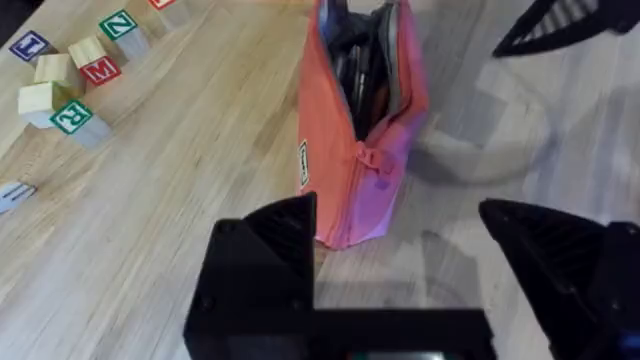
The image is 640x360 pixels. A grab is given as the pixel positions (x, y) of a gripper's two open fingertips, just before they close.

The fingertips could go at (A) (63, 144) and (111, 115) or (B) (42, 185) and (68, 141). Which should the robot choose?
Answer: A

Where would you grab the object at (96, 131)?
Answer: [[80, 163], [92, 99]]

